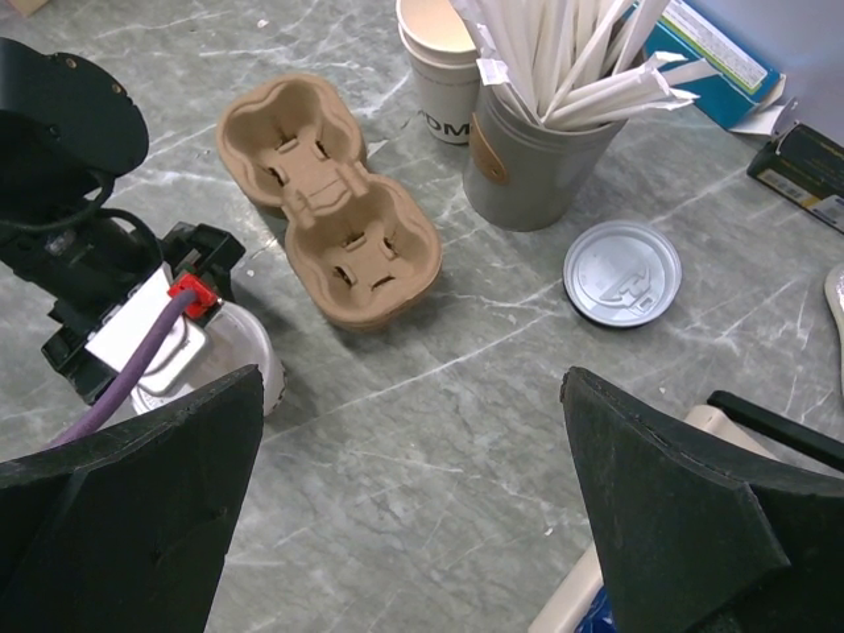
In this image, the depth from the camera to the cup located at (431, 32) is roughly 37 centimeters.
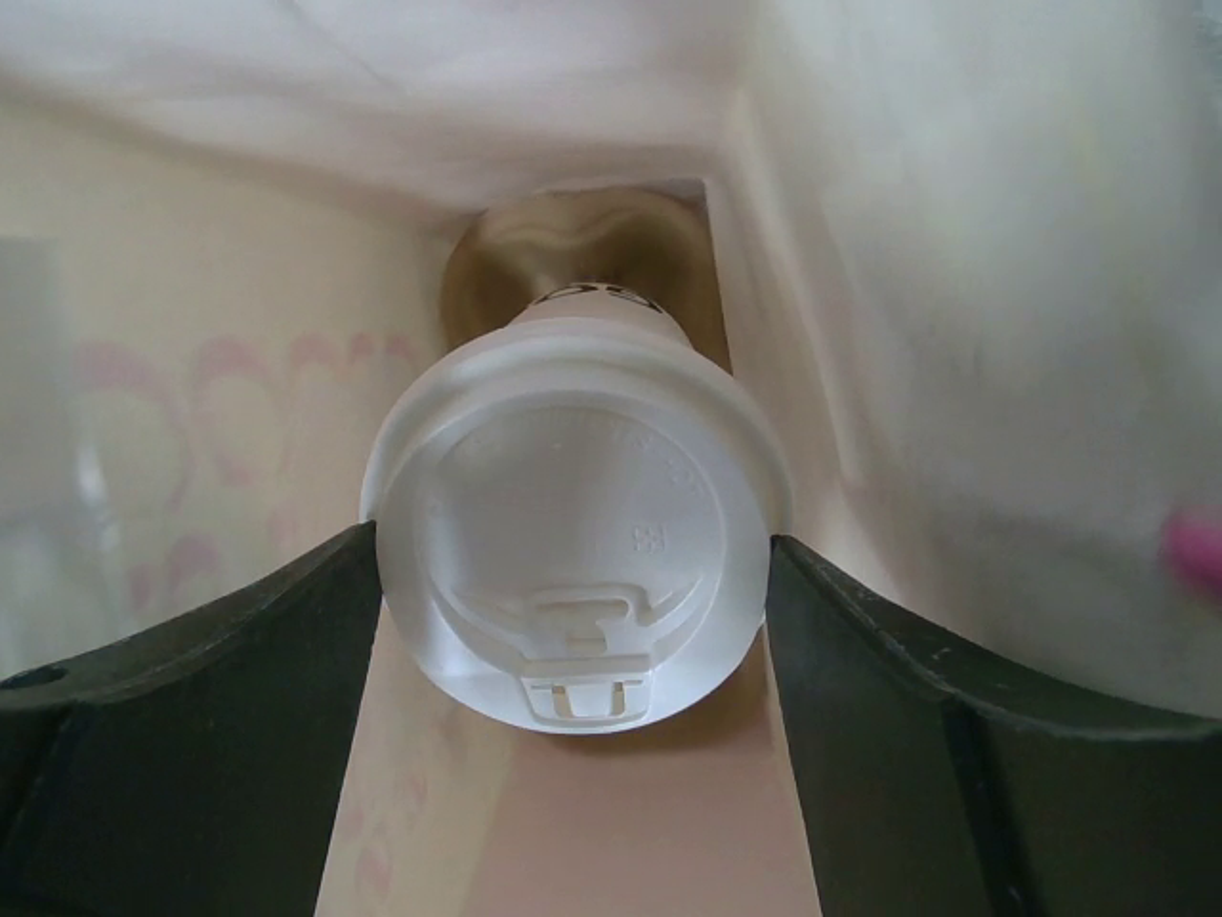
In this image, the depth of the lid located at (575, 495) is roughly 14 centimeters.
